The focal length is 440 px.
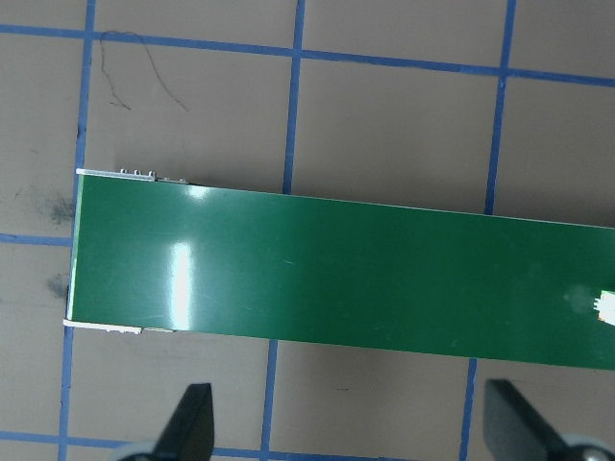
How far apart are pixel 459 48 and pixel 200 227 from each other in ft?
1.19

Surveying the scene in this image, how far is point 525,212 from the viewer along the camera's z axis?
0.53m

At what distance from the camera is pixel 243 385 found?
0.53 m

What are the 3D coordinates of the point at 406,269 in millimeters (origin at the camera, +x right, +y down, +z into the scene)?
(96, 42, 454)

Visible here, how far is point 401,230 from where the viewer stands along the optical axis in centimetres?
45.2

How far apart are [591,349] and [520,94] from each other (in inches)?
11.60

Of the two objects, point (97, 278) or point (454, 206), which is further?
point (454, 206)

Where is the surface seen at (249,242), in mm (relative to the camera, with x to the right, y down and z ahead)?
(-65, 15, 450)

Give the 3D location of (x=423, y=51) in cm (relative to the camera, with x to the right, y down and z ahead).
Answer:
(12.9, -20.7, 51.9)

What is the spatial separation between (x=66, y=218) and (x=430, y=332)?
42.8cm

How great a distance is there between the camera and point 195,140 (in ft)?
1.70

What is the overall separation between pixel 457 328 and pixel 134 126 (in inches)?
16.68

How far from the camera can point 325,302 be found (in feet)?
1.49

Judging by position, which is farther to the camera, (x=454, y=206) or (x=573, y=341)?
(x=454, y=206)

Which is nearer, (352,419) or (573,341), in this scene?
(573,341)

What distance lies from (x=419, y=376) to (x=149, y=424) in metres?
0.33

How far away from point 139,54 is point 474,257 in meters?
0.44

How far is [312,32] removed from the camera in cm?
51.6

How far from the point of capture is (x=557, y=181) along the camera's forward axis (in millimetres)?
528

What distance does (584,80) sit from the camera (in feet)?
1.72

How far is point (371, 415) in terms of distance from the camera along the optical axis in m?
0.53
